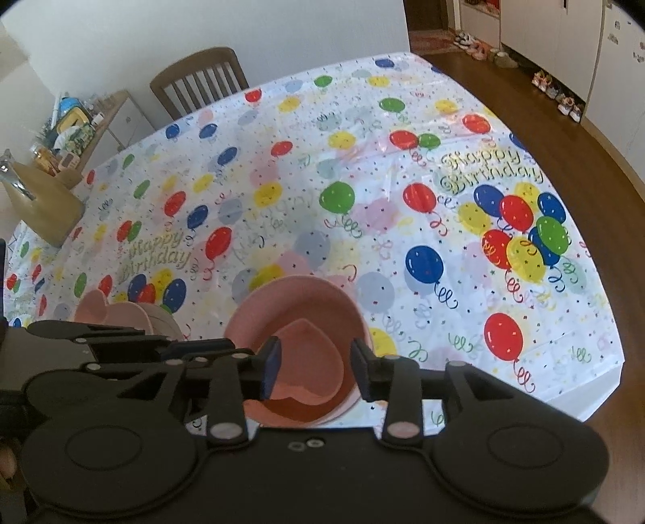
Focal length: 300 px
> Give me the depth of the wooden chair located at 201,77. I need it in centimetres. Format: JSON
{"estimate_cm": 104.9}
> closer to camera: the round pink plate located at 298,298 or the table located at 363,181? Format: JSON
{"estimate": "round pink plate"}
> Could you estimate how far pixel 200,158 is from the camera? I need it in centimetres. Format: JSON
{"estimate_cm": 50.4}
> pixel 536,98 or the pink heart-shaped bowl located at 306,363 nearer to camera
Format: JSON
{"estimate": "pink heart-shaped bowl located at 306,363"}
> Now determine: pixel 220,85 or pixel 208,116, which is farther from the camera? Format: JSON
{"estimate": "pixel 220,85"}
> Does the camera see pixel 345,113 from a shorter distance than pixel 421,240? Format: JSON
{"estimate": false}
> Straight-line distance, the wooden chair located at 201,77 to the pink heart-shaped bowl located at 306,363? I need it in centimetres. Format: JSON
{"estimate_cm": 134.8}
